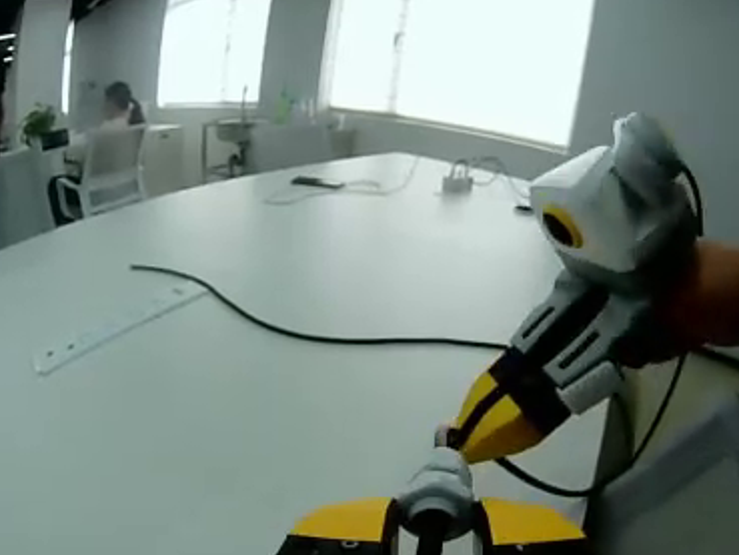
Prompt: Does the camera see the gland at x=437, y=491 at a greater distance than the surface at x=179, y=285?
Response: No.

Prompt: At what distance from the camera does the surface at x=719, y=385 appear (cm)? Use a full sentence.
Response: The camera sees the surface at x=719, y=385 at a depth of 165.4 cm.

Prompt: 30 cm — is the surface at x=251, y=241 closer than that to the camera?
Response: No.

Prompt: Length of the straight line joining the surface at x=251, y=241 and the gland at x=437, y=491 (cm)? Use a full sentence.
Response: The distance from the surface at x=251, y=241 to the gland at x=437, y=491 is 79.1 cm.

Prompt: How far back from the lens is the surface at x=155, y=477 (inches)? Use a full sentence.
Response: The surface at x=155, y=477 lies at roughly 12.3 in from the camera.

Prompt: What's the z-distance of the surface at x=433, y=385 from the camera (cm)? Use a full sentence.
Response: Along the camera's viewing axis, the surface at x=433, y=385 is 46.5 cm out.

